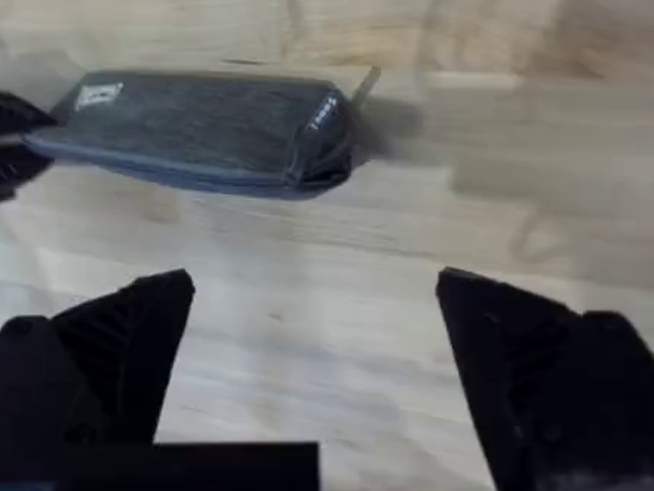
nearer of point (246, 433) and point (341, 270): point (341, 270)
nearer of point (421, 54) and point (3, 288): point (421, 54)
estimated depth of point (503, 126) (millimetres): 356
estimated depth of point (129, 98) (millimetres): 367
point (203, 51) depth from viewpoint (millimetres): 394
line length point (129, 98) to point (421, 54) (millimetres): 198
